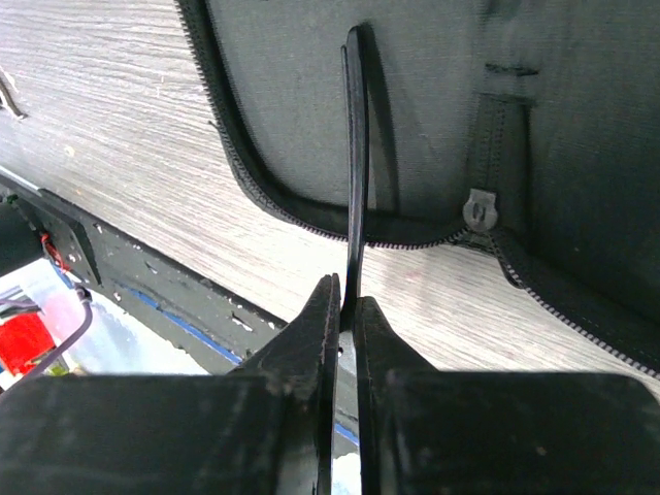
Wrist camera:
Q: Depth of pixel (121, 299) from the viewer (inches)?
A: 16.3 in.
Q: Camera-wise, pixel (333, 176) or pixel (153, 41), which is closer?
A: Pixel (333, 176).
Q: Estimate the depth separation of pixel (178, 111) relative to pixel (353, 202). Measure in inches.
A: 3.4 in.
